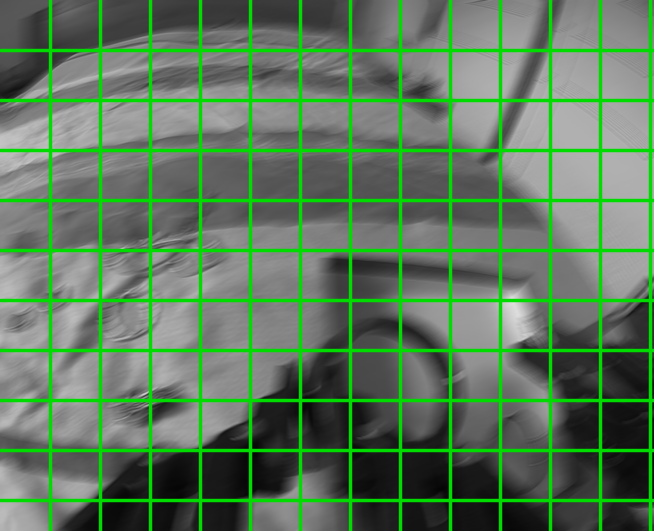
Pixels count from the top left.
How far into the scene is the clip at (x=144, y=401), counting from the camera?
15.0 cm
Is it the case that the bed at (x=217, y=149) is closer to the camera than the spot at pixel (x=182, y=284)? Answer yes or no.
no
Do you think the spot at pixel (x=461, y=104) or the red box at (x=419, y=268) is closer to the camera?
the red box at (x=419, y=268)
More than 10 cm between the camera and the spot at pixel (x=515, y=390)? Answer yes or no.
yes
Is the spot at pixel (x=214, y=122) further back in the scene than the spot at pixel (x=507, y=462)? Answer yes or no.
yes
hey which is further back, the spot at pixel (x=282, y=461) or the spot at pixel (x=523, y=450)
the spot at pixel (x=523, y=450)
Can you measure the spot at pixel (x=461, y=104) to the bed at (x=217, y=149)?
152.1 cm
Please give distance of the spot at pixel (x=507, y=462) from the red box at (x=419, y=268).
17.4 cm
